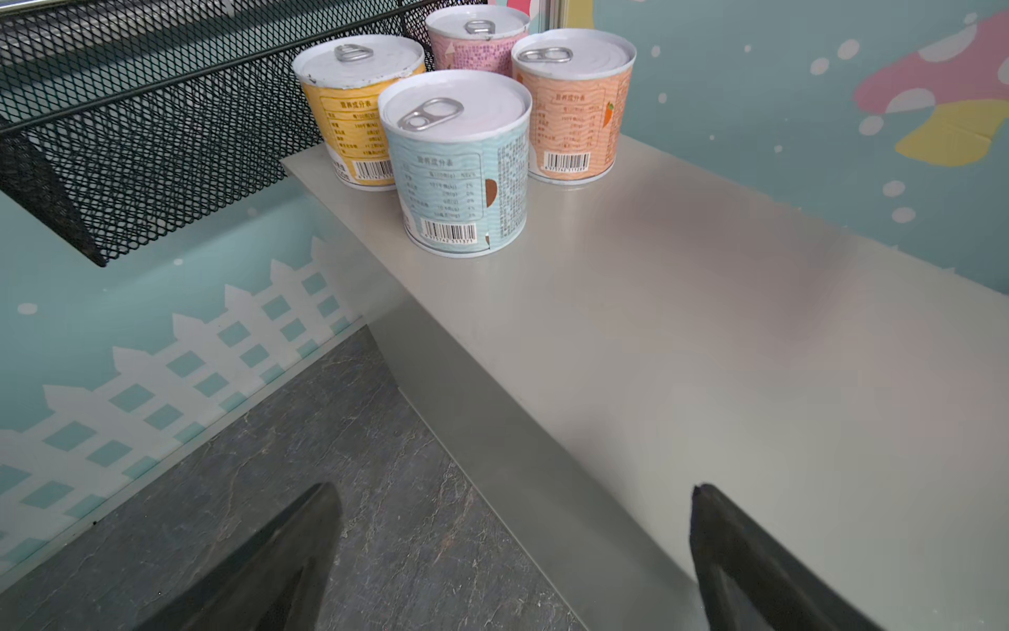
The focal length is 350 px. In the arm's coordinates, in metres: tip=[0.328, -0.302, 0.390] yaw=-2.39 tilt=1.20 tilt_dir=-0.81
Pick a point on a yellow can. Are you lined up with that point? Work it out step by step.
Yellow can: at (345, 71)
Spot straight below the gripper: (517, 610)
Error right in the image ≈ -0.092 m
Error up in the image ≈ 0.203 m
Image right, in the arm's axes = (cos(yaw), sin(yaw)) = (cos(-2.39), sin(-2.39)) = (-0.731, -0.683)
Image up, in the arm's axes = (-sin(yaw), cos(yaw)) = (0.683, -0.731)
Move = error right · image right + error up · image up = -0.092 · (-0.731, -0.683) + 0.203 · (0.683, -0.731) = (0.206, -0.086) m
New position = tip + move = (0.328, -0.302) + (0.206, -0.086) = (0.534, -0.388) m
Distance to move = √(0.206² + (-0.086)²) = 0.223 m
Lined up (within 0.02 m)? 0.223 ≥ 0.02, so no
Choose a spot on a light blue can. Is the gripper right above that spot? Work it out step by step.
Light blue can: at (453, 114)
Spot straight below the gripper: (517, 610)
Error right in the image ≈ -0.024 m
Error up in the image ≈ 0.146 m
Image right, in the arm's axes = (cos(yaw), sin(yaw)) = (cos(-2.39), sin(-2.39)) = (-0.731, -0.683)
Image up, in the arm's axes = (-sin(yaw), cos(yaw)) = (0.683, -0.731)
Move = error right · image right + error up · image up = -0.024 · (-0.731, -0.683) + 0.146 · (0.683, -0.731) = (0.117, -0.090) m
New position = tip + move = (0.328, -0.302) + (0.117, -0.090) = (0.445, -0.392) m
Distance to move = √(0.117² + (-0.090)²) = 0.148 m
Lined up (within 0.02 m)? 0.148 ≥ 0.02, so no
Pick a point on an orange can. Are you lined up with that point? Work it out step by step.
Orange can: at (573, 64)
Spot straight below the gripper: (517, 610)
Error right in the image ≈ 0.040 m
Error up in the image ≈ 0.212 m
Image right, in the arm's axes = (cos(yaw), sin(yaw)) = (cos(-2.39), sin(-2.39)) = (-0.731, -0.683)
Image up, in the arm's axes = (-sin(yaw), cos(yaw)) = (0.683, -0.731)
Move = error right · image right + error up · image up = 0.040 · (-0.731, -0.683) + 0.212 · (0.683, -0.731) = (0.116, -0.182) m
New position = tip + move = (0.328, -0.302) + (0.116, -0.182) = (0.444, -0.484) m
Distance to move = √(0.116² + (-0.182)²) = 0.216 m
Lined up (within 0.02 m)? 0.216 ≥ 0.02, so no
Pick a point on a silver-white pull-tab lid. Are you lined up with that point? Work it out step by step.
Silver-white pull-tab lid: at (422, 119)
Spot straight below the gripper: (517, 610)
Error right in the image ≈ -0.039 m
Error up in the image ≈ 0.143 m
Image right, in the arm's axes = (cos(yaw), sin(yaw)) = (cos(-2.39), sin(-2.39)) = (-0.731, -0.683)
Image up, in the arm's axes = (-sin(yaw), cos(yaw)) = (0.683, -0.731)
Move = error right · image right + error up · image up = -0.039 · (-0.731, -0.683) + 0.143 · (0.683, -0.731) = (0.126, -0.078) m
New position = tip + move = (0.328, -0.302) + (0.126, -0.078) = (0.454, -0.380) m
Distance to move = √(0.126² + (-0.078)²) = 0.148 m
Lined up (within 0.02 m)? 0.148 ≥ 0.02, so no
